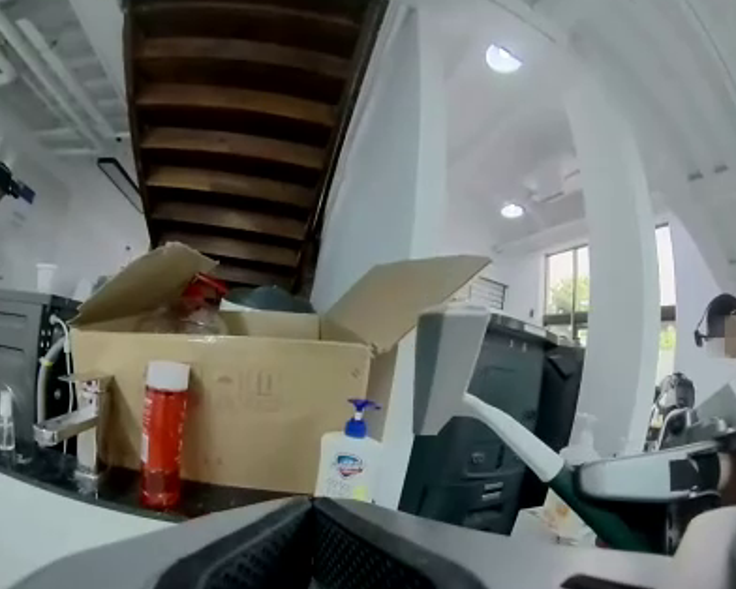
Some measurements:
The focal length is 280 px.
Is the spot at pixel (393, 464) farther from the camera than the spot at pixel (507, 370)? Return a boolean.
False

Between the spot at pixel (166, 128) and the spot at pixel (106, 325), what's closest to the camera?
The spot at pixel (106, 325)

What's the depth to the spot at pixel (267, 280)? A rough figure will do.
247 centimetres

